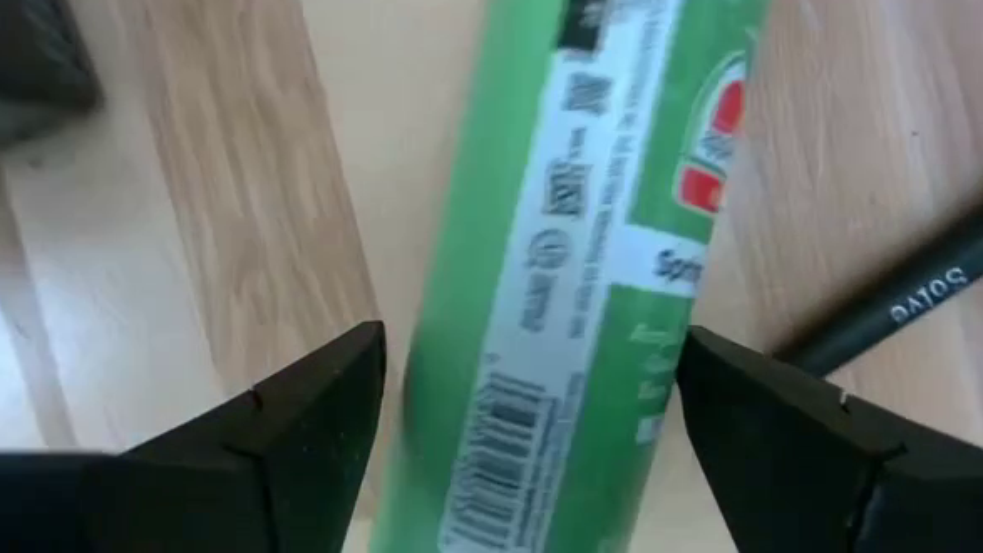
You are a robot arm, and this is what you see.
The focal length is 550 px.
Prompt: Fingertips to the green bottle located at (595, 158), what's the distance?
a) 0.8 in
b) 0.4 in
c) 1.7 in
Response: c)

